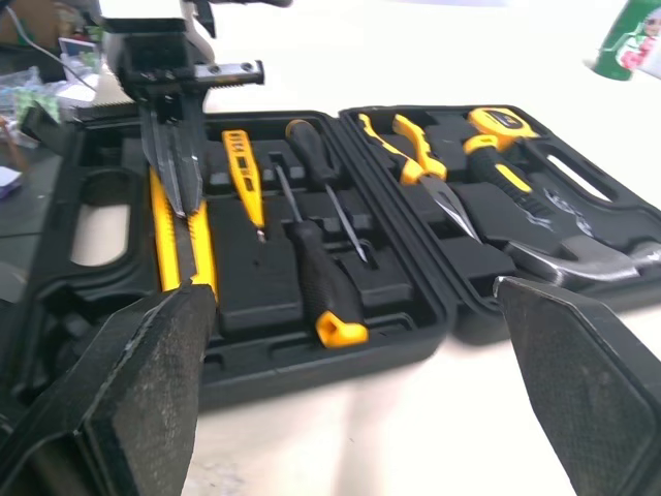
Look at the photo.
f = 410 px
### Please tell me the depth of the spot at 159,261 as seen from the camera. Answer in cm. No need to be exact. Tell me briefly.
21 cm, roughly.

### Please tell me the depth of the spot at 572,67 as seen from the camera. Answer in cm. No need to be exact. Tell me briefly.
58 cm, roughly.

### Please tell me the depth of the spot at 350,423 as seen from the camera. Answer in cm. No need to be exact. Tell me briefly.
17 cm, roughly.

### Please tell me the depth of the spot at 631,80 as seen from the camera. Answer in cm. No need to be exact. Tell me briefly.
57 cm, roughly.

